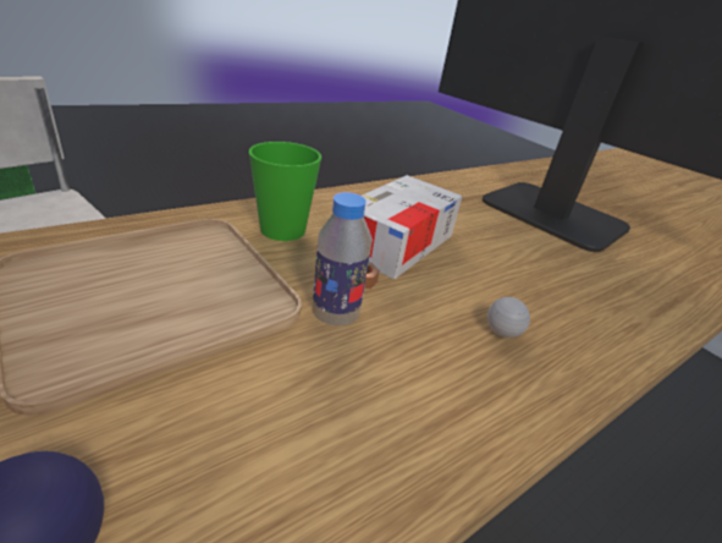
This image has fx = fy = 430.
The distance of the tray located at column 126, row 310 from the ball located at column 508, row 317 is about 14.8 inches.
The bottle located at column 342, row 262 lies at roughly 15.6 inches from the camera.
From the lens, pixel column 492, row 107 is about 30.6 inches away.
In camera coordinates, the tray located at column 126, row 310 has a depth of 16.3 inches.
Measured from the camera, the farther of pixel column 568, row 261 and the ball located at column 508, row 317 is pixel column 568, row 261.
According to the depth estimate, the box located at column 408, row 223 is 20.0 inches from the camera.
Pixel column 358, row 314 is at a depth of 17.7 inches.
